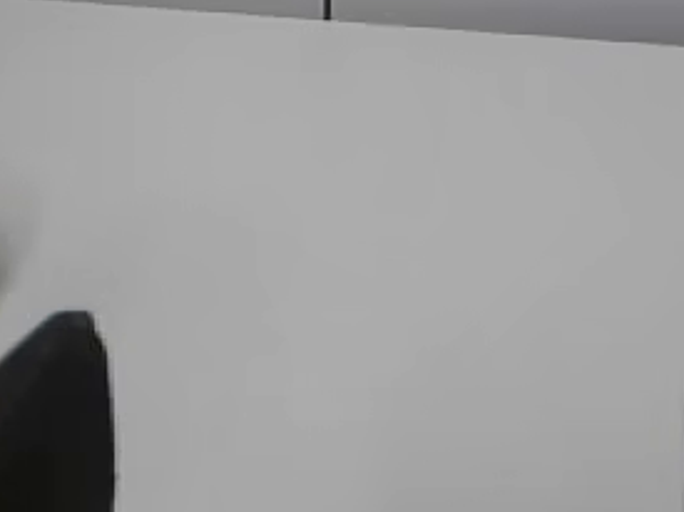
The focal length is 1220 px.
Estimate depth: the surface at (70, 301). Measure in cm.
51.6 centimeters
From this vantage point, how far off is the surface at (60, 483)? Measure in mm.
106 millimeters
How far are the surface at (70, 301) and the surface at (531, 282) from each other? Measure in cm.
19.4 centimeters
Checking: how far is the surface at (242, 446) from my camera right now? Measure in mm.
459 millimeters
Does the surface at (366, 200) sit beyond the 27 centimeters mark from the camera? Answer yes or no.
yes
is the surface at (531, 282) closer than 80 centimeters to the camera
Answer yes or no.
yes
